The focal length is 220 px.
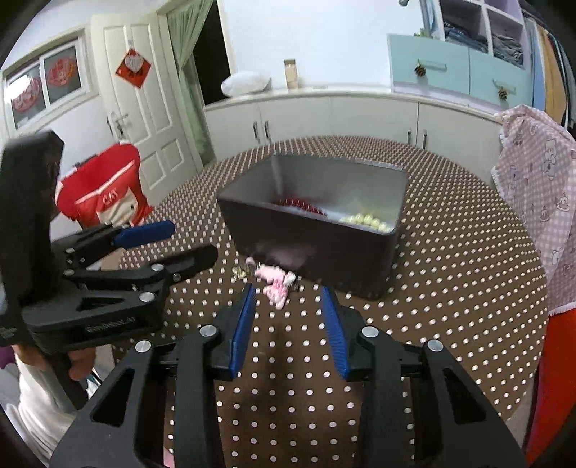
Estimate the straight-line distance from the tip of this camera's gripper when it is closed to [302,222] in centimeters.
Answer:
4.6

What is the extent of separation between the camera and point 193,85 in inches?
72.30

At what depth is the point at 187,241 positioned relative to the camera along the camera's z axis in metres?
0.241

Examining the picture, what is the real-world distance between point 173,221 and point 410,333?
30.1 cm

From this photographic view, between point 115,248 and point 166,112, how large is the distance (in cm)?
214.4

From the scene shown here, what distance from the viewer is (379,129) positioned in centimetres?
80.7

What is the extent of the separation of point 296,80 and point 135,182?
3.468ft

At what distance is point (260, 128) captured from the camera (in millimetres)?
1055

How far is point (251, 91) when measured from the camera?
1.201m

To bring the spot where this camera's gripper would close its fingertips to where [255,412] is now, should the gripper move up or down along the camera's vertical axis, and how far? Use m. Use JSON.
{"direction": "down", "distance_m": 0.073}

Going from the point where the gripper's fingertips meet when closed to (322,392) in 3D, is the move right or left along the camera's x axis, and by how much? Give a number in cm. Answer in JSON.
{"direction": "right", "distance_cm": 2.1}

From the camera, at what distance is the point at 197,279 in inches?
7.66

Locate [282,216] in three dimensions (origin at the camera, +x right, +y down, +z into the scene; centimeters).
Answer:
(-0.3, -1.2, 14.6)

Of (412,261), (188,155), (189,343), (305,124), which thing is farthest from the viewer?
(188,155)

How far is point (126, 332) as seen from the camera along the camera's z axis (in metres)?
0.078

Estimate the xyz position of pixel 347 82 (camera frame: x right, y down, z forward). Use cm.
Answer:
(36.3, -91.8, 107.2)

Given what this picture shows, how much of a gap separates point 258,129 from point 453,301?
3.736 feet

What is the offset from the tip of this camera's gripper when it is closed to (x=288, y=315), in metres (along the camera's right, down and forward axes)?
(0.000, 0.023, 0.027)

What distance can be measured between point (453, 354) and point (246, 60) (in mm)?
1786

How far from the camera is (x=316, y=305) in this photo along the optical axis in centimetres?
16.1

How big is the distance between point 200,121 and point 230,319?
2530 millimetres

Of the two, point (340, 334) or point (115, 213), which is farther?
point (115, 213)

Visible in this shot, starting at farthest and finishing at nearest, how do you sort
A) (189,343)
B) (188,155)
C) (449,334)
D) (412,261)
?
(188,155)
(412,261)
(449,334)
(189,343)

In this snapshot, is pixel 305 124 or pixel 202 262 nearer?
pixel 202 262

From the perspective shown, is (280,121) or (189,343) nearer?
(189,343)

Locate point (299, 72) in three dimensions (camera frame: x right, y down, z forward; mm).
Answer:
(80, -1042, 1150)

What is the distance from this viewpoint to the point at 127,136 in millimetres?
1296
